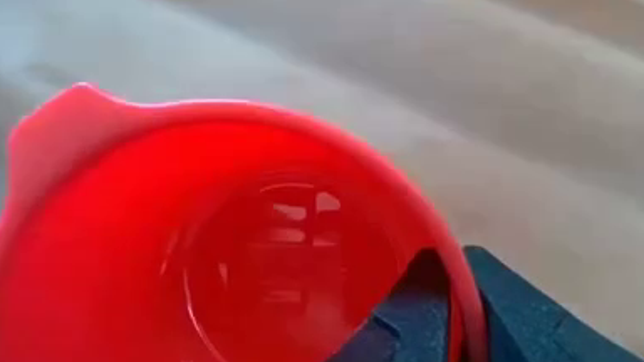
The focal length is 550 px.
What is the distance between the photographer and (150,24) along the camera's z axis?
0.716 feet

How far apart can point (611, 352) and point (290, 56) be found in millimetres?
159

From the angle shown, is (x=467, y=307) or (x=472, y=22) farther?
(x=472, y=22)

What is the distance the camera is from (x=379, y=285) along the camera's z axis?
0.445 ft

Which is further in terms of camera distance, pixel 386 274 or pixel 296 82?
pixel 296 82

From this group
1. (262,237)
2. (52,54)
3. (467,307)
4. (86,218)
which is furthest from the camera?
(52,54)

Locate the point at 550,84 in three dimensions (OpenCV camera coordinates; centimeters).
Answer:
(7.4, -3.1, 16.7)

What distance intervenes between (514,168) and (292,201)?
0.078 m

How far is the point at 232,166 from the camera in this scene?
0.131m

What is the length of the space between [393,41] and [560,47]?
0.183 feet

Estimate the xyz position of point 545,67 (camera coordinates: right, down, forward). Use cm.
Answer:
(7.3, -3.7, 16.8)

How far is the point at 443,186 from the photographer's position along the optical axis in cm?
18.1

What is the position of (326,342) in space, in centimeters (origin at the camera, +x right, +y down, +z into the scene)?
(0.2, 4.1, 13.8)

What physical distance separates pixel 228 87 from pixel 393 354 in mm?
160

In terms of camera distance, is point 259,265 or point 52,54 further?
point 52,54

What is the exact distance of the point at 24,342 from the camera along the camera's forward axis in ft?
0.365

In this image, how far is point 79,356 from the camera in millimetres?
119

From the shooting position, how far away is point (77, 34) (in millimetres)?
230

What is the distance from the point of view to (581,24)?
0.163 meters

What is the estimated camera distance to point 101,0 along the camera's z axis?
225mm

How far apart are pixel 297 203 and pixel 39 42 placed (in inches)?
6.18

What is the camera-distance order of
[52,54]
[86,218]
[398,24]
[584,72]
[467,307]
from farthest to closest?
[52,54]
[398,24]
[584,72]
[86,218]
[467,307]

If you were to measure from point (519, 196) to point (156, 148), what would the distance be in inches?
4.43
